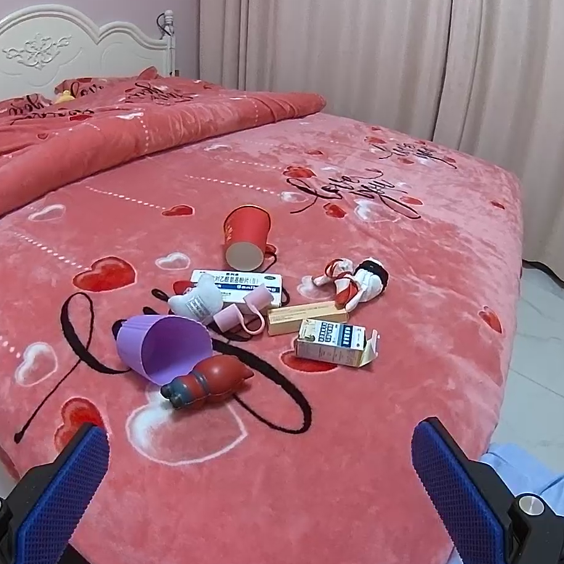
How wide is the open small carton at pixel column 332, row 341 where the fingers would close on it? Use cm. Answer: 4.4cm
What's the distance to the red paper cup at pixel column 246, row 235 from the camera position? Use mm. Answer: 489mm
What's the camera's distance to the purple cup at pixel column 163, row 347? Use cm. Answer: 35.1cm
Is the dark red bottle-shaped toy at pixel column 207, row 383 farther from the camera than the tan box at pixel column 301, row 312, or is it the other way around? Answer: the tan box
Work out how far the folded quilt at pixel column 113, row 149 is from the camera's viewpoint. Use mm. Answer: 866mm
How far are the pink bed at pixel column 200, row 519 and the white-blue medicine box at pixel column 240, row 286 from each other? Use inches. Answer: 11.0in
